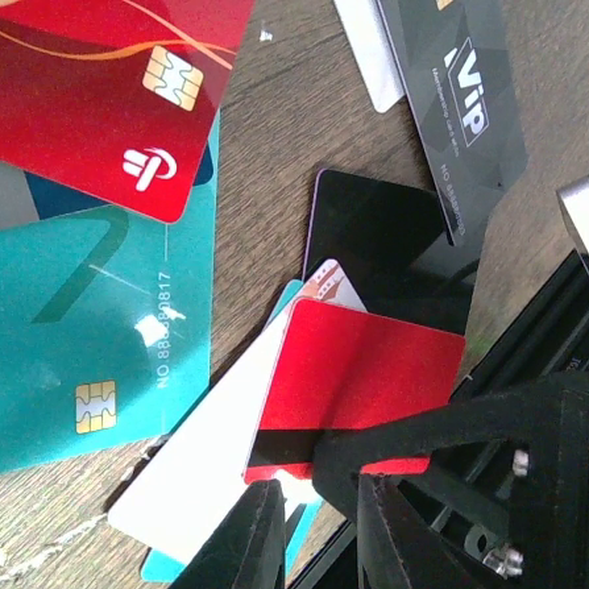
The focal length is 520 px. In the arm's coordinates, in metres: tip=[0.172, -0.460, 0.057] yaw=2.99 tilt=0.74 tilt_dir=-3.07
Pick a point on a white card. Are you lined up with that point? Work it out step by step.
White card: at (202, 455)
Going straight down, the gripper lands at: (199, 423)
Offset right in the picture ≈ 0.000 m
Offset up in the picture ≈ -0.009 m
Picture right, in the arm's axes = (cos(yaw), sin(yaw)) = (cos(2.99), sin(2.99)) = (-0.989, 0.151)
Picture up, in the arm's axes = (-sin(yaw), cos(yaw)) = (-0.151, -0.989)
Move = offset right · picture right + offset up · picture up = 0.000 · (-0.989, 0.151) + (-0.009) · (-0.151, -0.989) = (0.001, 0.009) m
New position = tip + move = (0.172, -0.460) + (0.001, 0.009) = (0.173, -0.451) m
Length of the move = √(0.001² + 0.009²) = 0.009 m
Lined up (within 0.02 m)? 0.009 < 0.02, so yes
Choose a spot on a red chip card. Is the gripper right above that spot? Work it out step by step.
Red chip card: at (52, 79)
Going straight down, the gripper lands at: (199, 423)
Offset right in the picture ≈ -0.025 m
Offset up in the picture ≈ 0.076 m
Picture right, in the arm's axes = (cos(yaw), sin(yaw)) = (cos(2.99), sin(2.99)) = (-0.989, 0.151)
Picture up, in the arm's axes = (-sin(yaw), cos(yaw)) = (-0.151, -0.989)
Move = offset right · picture right + offset up · picture up = -0.025 · (-0.989, 0.151) + 0.076 · (-0.151, -0.989) = (0.013, -0.079) m
New position = tip + move = (0.172, -0.460) + (0.013, -0.079) = (0.185, -0.539) m
Length of the move = √(0.013² + (-0.079)²) = 0.080 m
Lined up (within 0.02 m)? 0.080 ≥ 0.02, so no
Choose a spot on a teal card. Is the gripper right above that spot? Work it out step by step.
Teal card: at (65, 343)
Going straight down, the gripper lands at: (199, 423)
Offset right in the picture ≈ -0.028 m
Offset up in the picture ≈ 0.028 m
Picture right, in the arm's axes = (cos(yaw), sin(yaw)) = (cos(2.99), sin(2.99)) = (-0.989, 0.151)
Picture up, in the arm's axes = (-sin(yaw), cos(yaw)) = (-0.151, -0.989)
Move = offset right · picture right + offset up · picture up = -0.028 · (-0.989, 0.151) + 0.028 · (-0.151, -0.989) = (0.023, -0.032) m
New position = tip + move = (0.172, -0.460) + (0.023, -0.032) = (0.195, -0.492) m
Length of the move = √(0.023² + (-0.032)²) = 0.039 m
Lined up (within 0.02 m)? 0.039 ≥ 0.02, so no
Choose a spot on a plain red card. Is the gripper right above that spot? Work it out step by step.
Plain red card: at (353, 376)
Going straight down, the gripper lands at: (199, 423)
Offset right in the picture ≈ 0.053 m
Offset up in the picture ≈ -0.002 m
Picture right, in the arm's axes = (cos(yaw), sin(yaw)) = (cos(2.99), sin(2.99)) = (-0.989, 0.151)
Picture up, in the arm's axes = (-sin(yaw), cos(yaw)) = (-0.151, -0.989)
Move = offset right · picture right + offset up · picture up = 0.053 · (-0.989, 0.151) + (-0.002) · (-0.151, -0.989) = (-0.052, 0.010) m
New position = tip + move = (0.172, -0.460) + (-0.052, 0.010) = (0.120, -0.450) m
Length of the move = √((-0.052)² + 0.010²) = 0.053 m
Lined up (within 0.02 m)? 0.053 ≥ 0.02, so no
